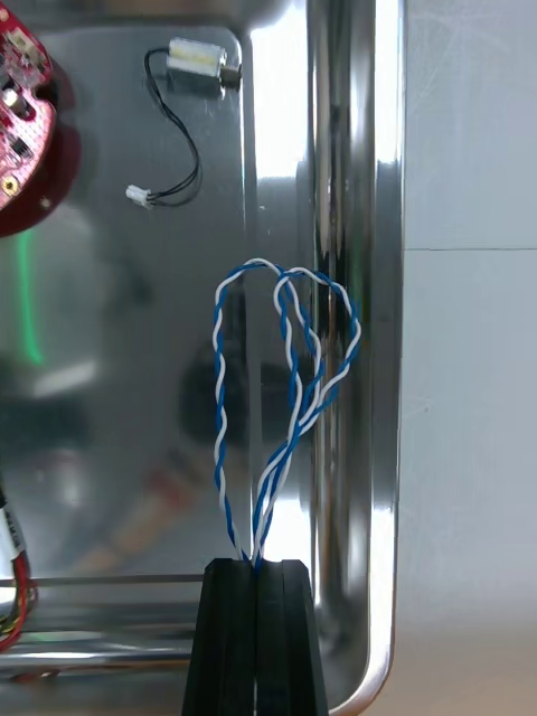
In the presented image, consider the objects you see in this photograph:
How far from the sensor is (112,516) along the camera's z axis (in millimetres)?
199

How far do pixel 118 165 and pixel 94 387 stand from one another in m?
0.094

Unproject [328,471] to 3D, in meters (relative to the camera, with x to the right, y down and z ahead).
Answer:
(0.031, 0.051, 0.196)

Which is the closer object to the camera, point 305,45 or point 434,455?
point 305,45

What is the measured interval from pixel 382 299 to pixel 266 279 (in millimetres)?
51

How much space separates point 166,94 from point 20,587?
227 millimetres

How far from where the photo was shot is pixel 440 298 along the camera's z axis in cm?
19.2

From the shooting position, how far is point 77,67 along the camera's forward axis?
17.6cm

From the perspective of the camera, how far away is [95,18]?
0.174 metres

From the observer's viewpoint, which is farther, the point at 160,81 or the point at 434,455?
the point at 434,455

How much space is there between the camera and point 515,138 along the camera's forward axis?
18.5cm

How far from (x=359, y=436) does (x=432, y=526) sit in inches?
2.73

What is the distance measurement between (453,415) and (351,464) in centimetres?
5.6

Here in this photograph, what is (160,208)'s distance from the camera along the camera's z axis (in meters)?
0.183

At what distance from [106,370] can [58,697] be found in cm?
14.2

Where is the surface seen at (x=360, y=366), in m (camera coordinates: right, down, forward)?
(0.040, 0.003, 0.172)

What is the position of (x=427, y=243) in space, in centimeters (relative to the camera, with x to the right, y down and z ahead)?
(7.3, -4.9, 18.9)

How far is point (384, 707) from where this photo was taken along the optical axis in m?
0.216

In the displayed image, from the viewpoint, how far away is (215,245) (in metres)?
0.186

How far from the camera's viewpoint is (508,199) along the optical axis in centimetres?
18.8
